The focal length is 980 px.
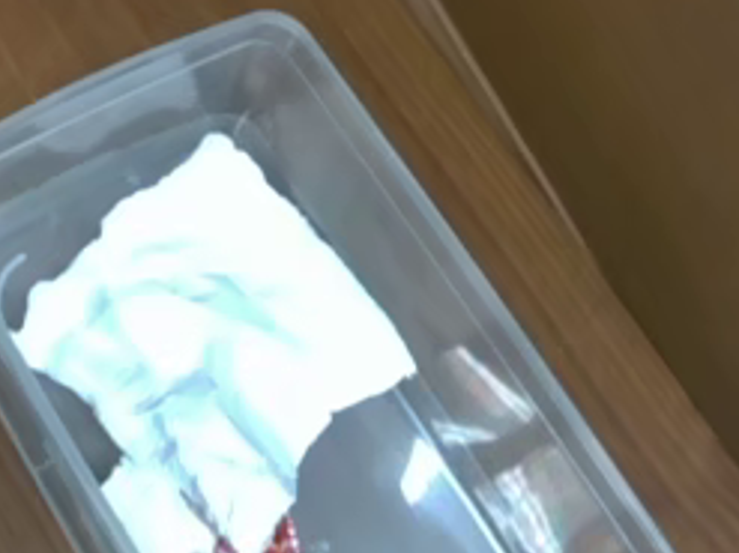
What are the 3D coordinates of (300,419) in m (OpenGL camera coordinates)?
(-0.032, -0.065, -0.437)

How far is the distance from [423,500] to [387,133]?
0.202 metres

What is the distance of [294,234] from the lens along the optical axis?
482 millimetres

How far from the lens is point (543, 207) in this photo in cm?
57.7

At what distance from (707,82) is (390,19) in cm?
17.9

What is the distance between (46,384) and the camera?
1.410ft

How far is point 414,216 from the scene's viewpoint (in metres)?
0.446

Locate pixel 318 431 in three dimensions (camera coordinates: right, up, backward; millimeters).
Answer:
(-24, -71, -444)

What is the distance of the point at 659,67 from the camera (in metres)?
0.515

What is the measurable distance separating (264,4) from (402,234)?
182mm

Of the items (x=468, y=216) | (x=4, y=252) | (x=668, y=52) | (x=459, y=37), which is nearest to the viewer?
(x=4, y=252)

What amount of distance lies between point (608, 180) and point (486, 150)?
0.224 ft

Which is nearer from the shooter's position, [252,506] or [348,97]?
[252,506]

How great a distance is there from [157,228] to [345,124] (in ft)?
0.330

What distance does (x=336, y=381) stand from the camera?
1.491ft

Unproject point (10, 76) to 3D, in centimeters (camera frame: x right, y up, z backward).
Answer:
(-18.4, 10.4, -48.0)

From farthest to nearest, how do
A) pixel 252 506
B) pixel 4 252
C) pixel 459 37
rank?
pixel 459 37, pixel 4 252, pixel 252 506

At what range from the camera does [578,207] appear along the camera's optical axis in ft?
1.969

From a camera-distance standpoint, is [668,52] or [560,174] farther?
[560,174]

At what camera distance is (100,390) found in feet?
1.379

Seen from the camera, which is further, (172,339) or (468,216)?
(468,216)

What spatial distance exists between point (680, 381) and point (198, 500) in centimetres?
30.8

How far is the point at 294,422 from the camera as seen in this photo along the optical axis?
1.426ft
